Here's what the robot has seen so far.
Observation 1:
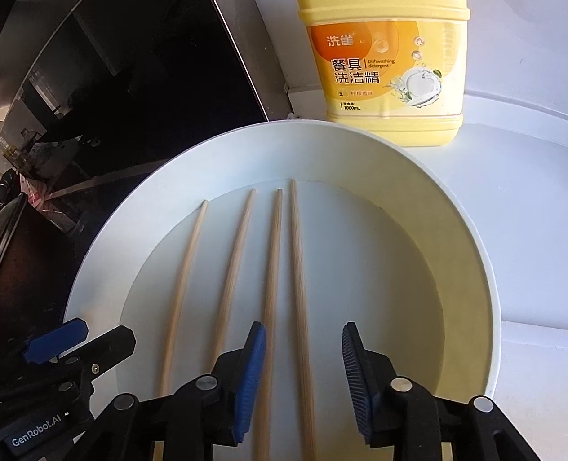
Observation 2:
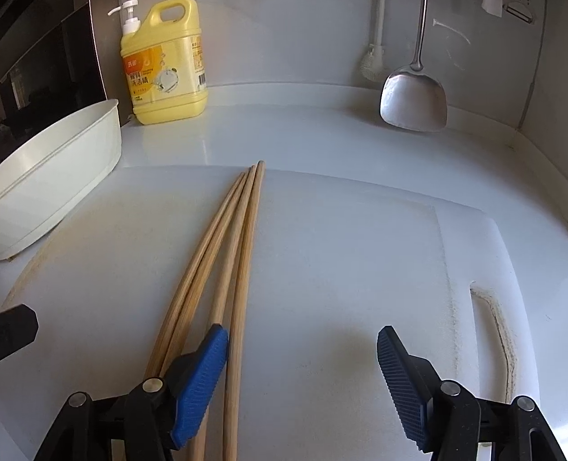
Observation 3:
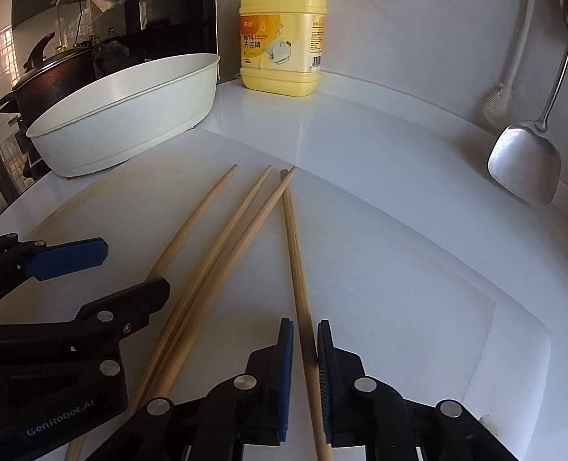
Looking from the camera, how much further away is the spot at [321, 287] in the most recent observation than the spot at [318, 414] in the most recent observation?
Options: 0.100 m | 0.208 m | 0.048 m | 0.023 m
0.048 m
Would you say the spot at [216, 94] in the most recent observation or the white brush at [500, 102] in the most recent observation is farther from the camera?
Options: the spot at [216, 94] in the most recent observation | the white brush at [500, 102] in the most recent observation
the spot at [216, 94] in the most recent observation
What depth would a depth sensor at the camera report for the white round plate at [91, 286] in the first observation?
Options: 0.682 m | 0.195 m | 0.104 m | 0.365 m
0.195 m
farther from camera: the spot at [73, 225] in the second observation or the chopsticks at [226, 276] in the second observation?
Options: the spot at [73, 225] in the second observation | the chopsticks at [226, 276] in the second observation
the spot at [73, 225] in the second observation
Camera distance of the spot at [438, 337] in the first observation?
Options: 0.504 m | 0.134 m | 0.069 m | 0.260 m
0.134 m
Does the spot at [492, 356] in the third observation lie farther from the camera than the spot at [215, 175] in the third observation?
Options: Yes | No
No
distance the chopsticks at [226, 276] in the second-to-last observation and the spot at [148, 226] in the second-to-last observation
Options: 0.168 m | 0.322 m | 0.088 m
0.088 m
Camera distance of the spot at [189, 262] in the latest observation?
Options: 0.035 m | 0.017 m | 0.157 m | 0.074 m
0.157 m
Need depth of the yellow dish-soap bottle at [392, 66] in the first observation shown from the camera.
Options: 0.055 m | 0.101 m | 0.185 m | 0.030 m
0.185 m
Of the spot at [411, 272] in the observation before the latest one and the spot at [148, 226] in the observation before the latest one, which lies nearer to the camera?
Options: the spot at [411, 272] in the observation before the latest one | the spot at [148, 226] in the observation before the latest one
the spot at [411, 272] in the observation before the latest one
